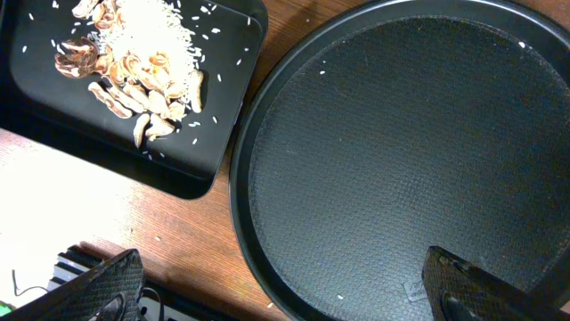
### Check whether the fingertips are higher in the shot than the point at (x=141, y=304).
yes

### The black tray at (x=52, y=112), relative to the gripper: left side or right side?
left

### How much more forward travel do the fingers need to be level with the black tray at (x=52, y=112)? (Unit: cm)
22.1 centimetres

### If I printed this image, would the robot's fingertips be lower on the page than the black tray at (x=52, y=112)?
yes

